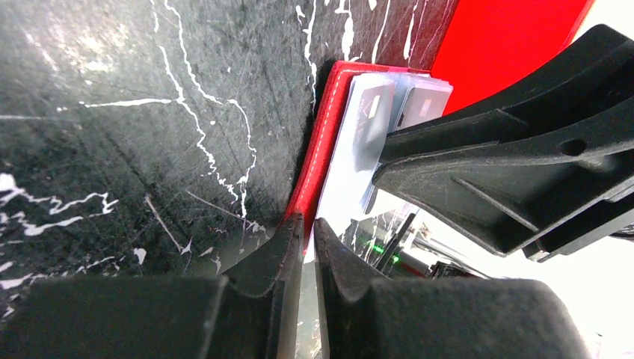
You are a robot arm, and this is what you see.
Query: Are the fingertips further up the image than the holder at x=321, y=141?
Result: No.
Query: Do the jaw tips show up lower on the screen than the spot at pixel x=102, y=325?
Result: No.
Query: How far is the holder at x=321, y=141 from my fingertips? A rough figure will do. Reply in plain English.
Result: The holder at x=321, y=141 is located 4 cm from the end effector's fingertips.
